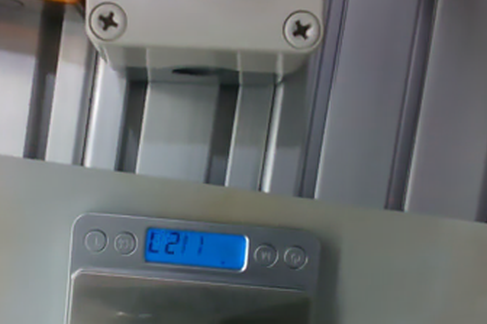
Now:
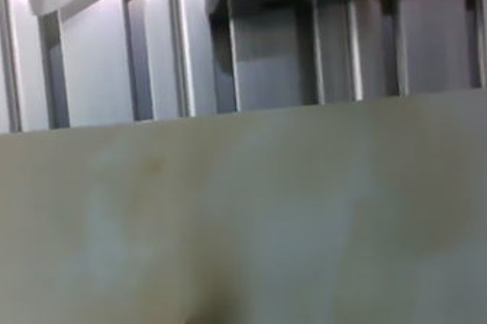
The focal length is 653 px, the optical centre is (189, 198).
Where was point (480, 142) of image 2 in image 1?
[21, 216]
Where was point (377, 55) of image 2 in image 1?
out of view
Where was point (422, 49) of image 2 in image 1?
out of view
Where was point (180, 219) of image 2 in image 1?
out of view
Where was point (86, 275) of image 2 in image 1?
out of view
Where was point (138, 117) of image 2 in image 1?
out of view
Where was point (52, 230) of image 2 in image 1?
out of view
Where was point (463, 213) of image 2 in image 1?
out of view
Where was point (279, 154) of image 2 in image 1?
out of view
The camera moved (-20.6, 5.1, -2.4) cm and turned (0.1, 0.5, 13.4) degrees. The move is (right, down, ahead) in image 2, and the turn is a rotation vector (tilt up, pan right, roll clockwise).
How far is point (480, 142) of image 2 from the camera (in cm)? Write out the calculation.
Same point in image 1: (21, 216)
Lens distortion: small
With the camera's turn undone = (21, 216) rotated by (-0.1, -0.5, -13.4) degrees = (24, 256)
Shift in x = 24 - 480 = -456 px
Pixels from centre = 24 - 189 = -165 px
Depth = (focal length * move right - pixels from centre * move ahead) / shift = (653 * (-20.6) - (-165) * (-2.4)) / (-456) = (-13451.8 - 396) / (-456) = -13847.8 / (-456) = 30.4 cm
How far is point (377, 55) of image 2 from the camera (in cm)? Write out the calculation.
Same point in image 1: out of view, so can't triangulate
Estimated depth ~ 30.5 cm
